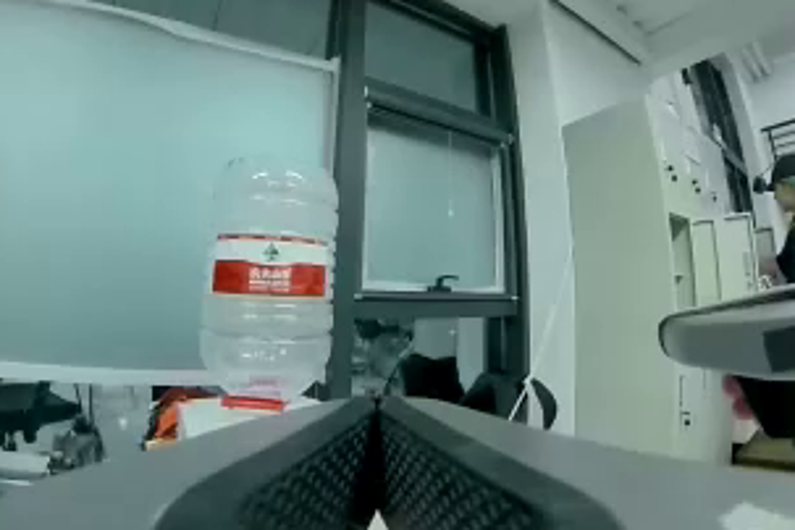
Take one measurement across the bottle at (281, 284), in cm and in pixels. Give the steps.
True size ≈ 20.2 cm
Opposite edges: (209, 281), (330, 286)
Apparent size = √((330 - 209)² + (286 - 281)²) = 121 px
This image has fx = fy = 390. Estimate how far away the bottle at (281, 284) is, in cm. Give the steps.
Distance from the camera = focal length × true size / apparent size = 390 × 20.2 / 121 = 65.1 cm
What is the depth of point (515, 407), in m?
1.22
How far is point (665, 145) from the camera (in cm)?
129.8
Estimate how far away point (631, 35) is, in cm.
221.5
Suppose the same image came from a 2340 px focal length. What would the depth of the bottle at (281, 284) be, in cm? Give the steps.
Distance from the camera = focal length × true size / apparent size = 2340 × 20.2 / 121 = 390.6 cm
